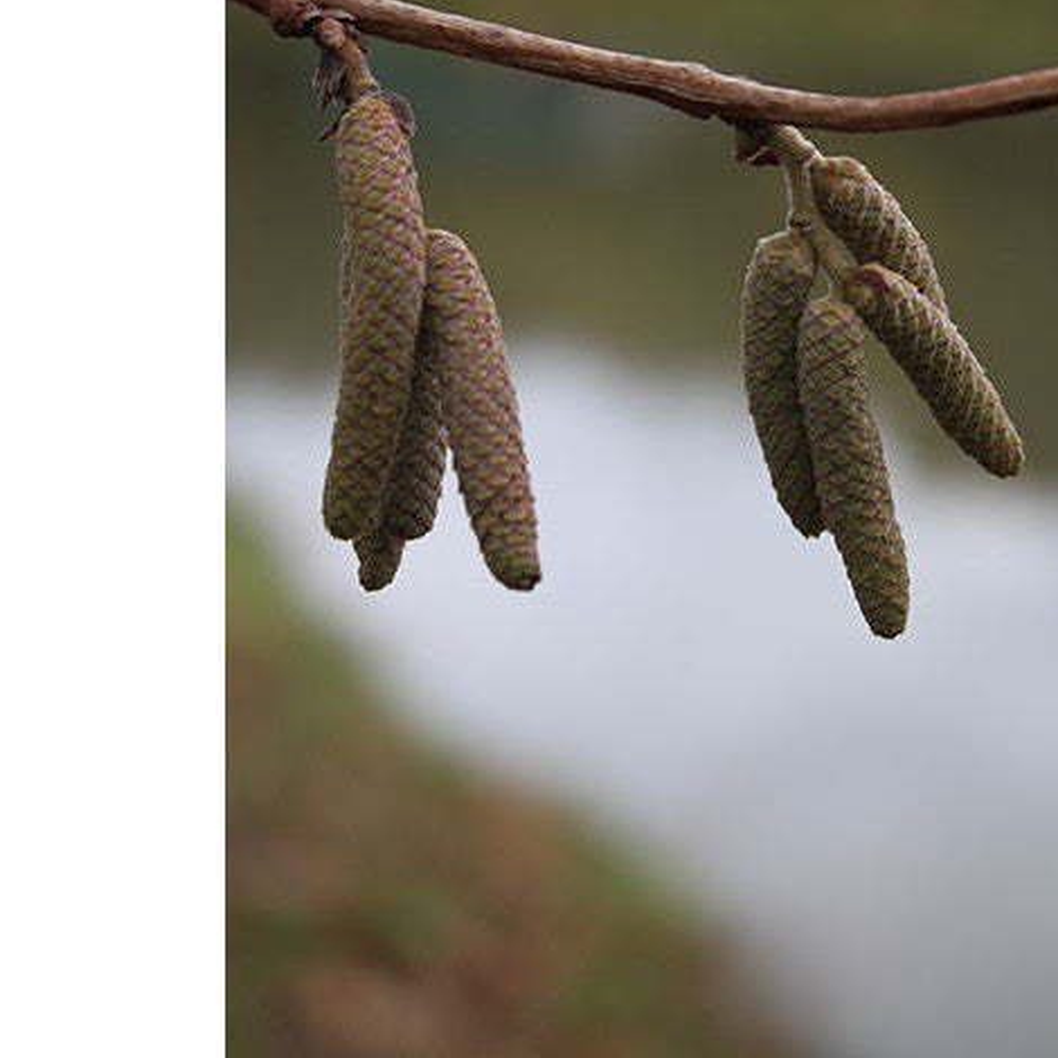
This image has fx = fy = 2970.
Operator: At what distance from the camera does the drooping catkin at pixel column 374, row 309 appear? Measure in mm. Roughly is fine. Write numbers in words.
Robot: Two hundred three millimetres
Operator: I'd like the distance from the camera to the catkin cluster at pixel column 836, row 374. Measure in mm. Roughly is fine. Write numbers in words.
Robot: Two hundred thirteen millimetres
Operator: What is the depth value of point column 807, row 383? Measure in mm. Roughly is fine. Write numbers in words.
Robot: Two hundred fourteen millimetres
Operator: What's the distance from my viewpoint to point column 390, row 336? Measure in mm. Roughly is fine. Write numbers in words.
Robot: Two hundred two millimetres
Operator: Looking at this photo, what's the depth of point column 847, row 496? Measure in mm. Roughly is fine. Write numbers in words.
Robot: Two hundred fourteen millimetres
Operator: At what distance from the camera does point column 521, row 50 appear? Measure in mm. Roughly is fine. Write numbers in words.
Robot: Two hundred fourteen millimetres
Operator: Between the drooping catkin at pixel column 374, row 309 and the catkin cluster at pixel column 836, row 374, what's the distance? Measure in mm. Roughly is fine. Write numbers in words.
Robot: Thirty-four millimetres
